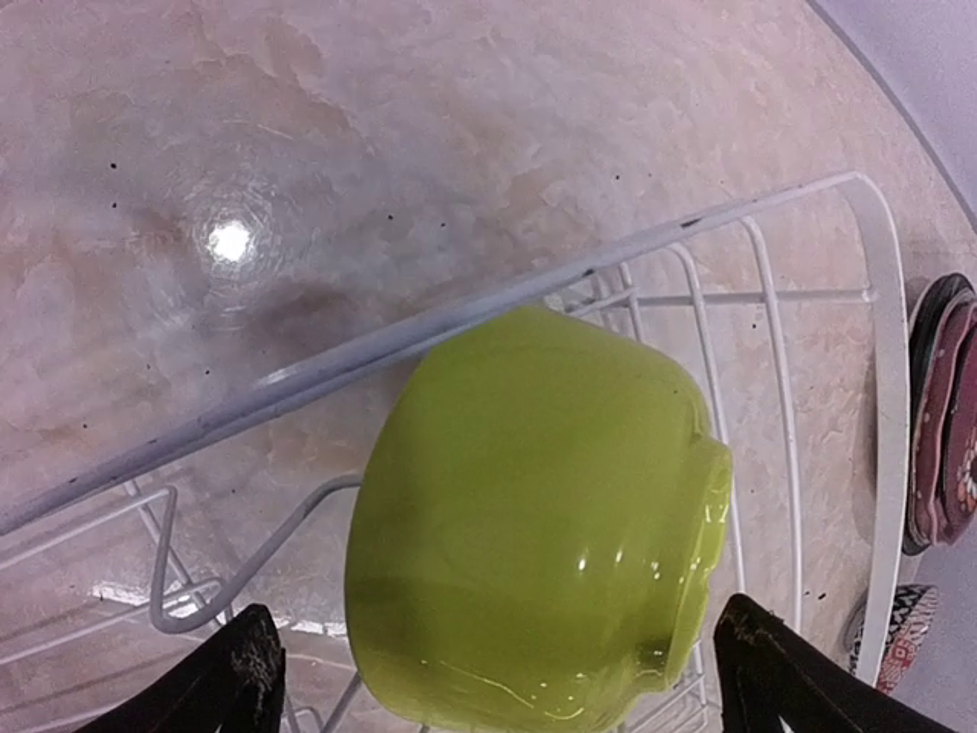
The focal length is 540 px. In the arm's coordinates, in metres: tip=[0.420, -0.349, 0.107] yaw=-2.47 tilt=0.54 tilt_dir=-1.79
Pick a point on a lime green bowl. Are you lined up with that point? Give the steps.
Lime green bowl: pixel (538, 533)
Where the gripper would land: (497, 634)
Error right in the image ~ 0.003 m
Error up in the image ~ 0.026 m
Image right, in the arm's axes = (cos(yaw), sin(yaw)) = (cos(-2.47), sin(-2.47)) = (-0.783, -0.622)
Image up, in the arm's axes = (-sin(yaw), cos(yaw)) = (0.622, -0.783)
Move = error right * image right + error up * image up = 0.003 * (-0.783, -0.622) + 0.026 * (0.622, -0.783) = (0.014, -0.022) m
New position = tip + move = (0.420, -0.349) + (0.014, -0.022) = (0.434, -0.371) m
Length of the move = sqrt(0.014**2 + (-0.022)**2) = 0.026 m
Lined up (within 0.02 m)? 0.026 >= 0.02, so no
